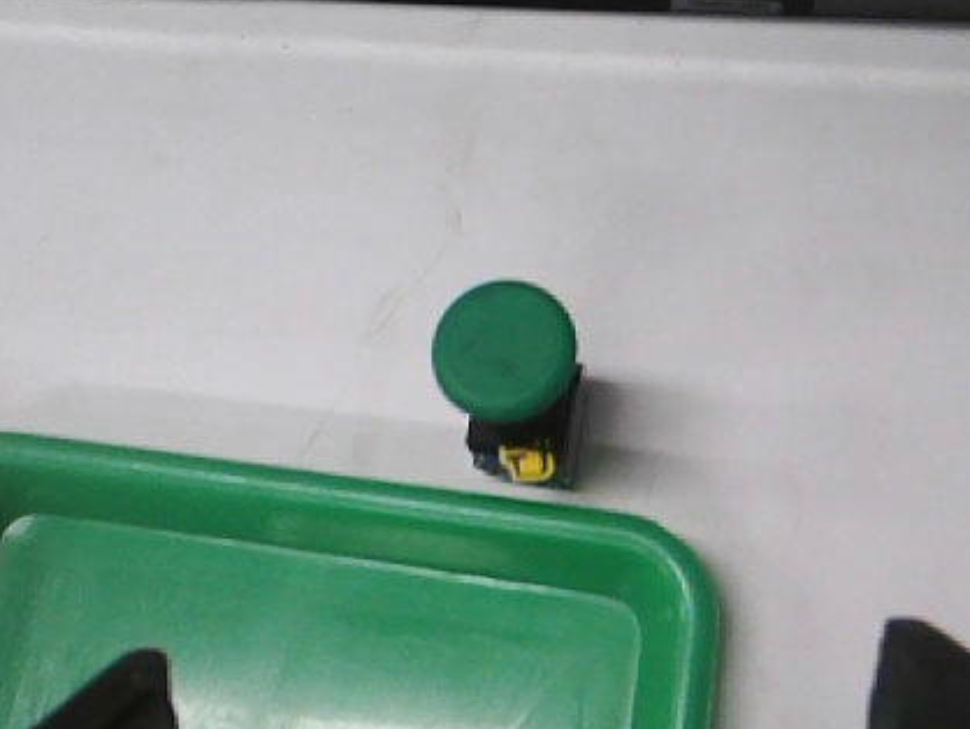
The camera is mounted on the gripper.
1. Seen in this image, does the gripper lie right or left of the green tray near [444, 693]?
right
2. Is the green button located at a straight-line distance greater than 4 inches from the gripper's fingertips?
yes
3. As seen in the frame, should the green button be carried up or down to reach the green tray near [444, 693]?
down
